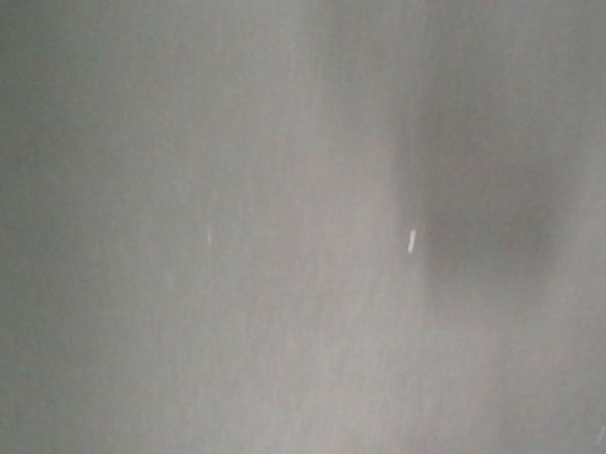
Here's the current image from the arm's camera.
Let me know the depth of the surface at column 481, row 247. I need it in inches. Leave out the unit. 9
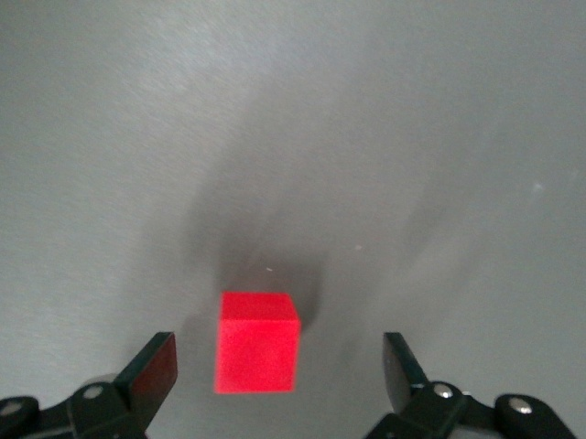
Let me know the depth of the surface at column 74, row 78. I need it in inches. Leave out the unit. 6
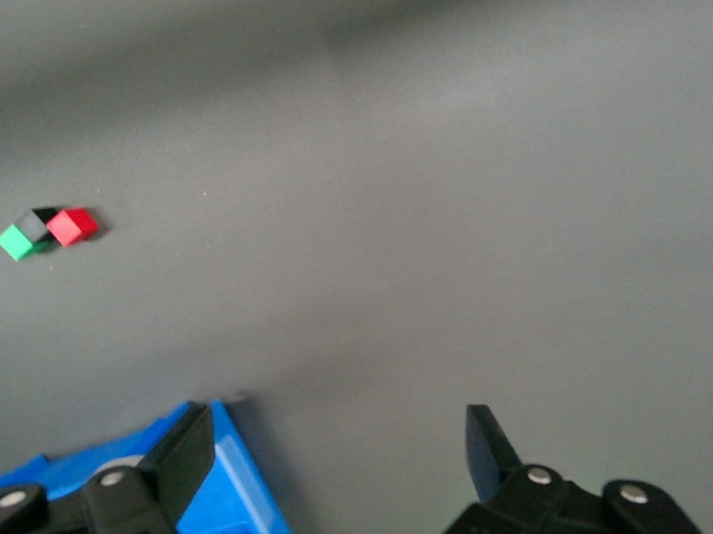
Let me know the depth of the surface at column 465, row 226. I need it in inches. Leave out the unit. 22
